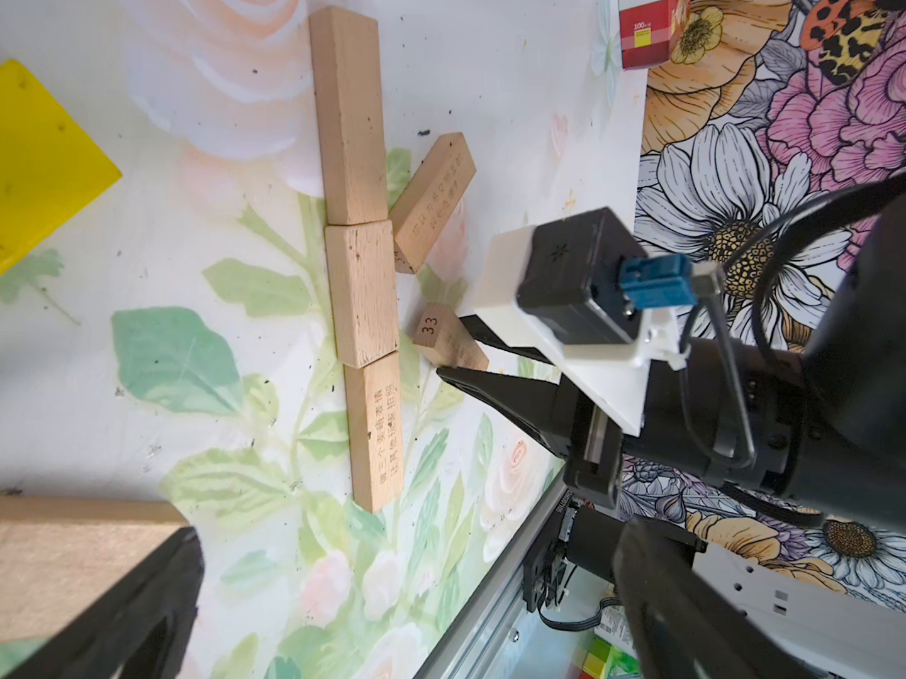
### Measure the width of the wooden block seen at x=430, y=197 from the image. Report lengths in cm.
2.8

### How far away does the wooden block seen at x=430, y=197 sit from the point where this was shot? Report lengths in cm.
21.4

